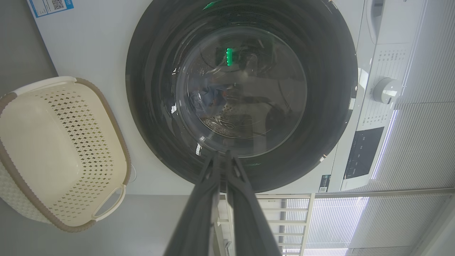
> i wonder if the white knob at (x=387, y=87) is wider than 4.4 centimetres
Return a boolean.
True
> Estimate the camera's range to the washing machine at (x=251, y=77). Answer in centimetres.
43 centimetres
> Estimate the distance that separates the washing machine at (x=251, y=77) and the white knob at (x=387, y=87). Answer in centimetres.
33 centimetres
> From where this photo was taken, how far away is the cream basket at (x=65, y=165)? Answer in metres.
0.45 metres
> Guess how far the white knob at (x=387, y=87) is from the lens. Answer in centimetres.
40 centimetres
